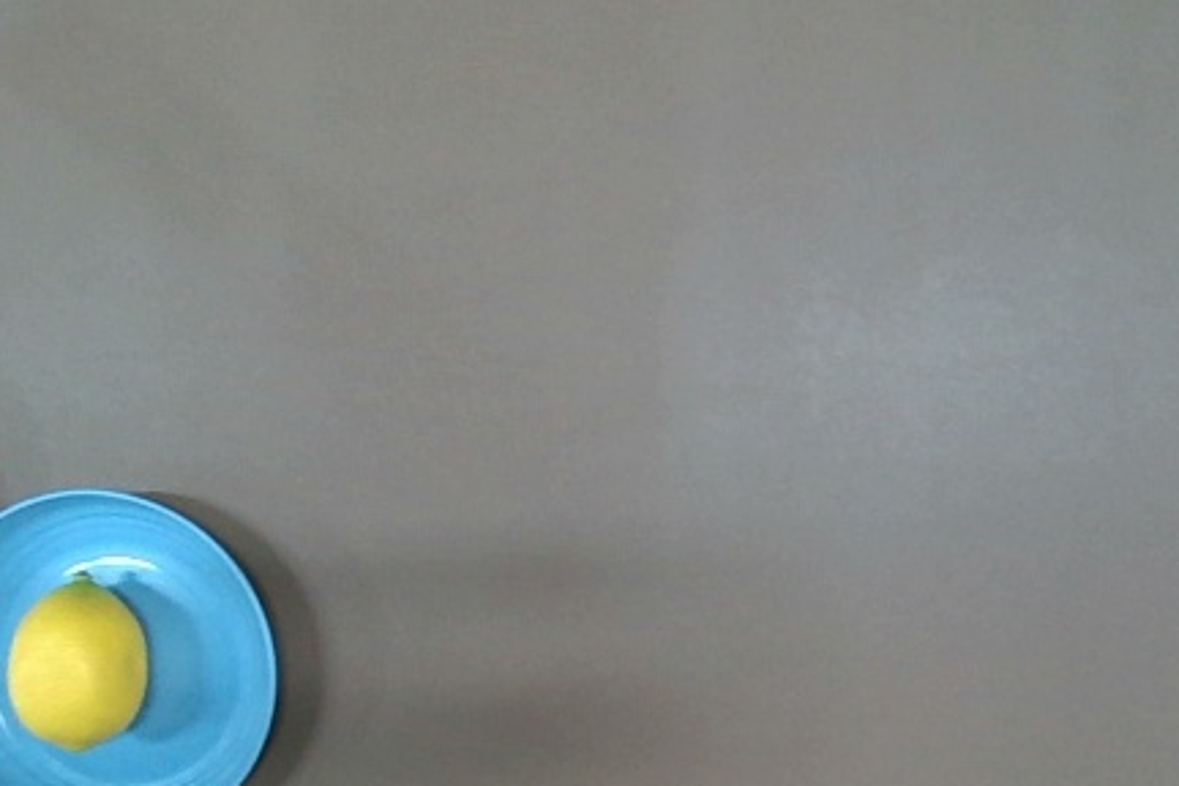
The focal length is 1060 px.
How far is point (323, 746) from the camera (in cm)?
59.2
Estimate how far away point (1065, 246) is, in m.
0.551
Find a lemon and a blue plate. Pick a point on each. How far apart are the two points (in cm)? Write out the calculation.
Lemon: pixel (80, 659), depth: about 53.4 cm
Blue plate: pixel (154, 781), depth: about 58.6 cm
Gap across the image: about 7.5 cm
Depth gap = 58.6 - 53.4 = 5.2 cm
Straight-line distance = sqrt(gap across the image^2 + depth gap^2) = sqrt(7.5^2 + 5.2^2) = 9.1 cm
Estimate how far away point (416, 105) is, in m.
0.555
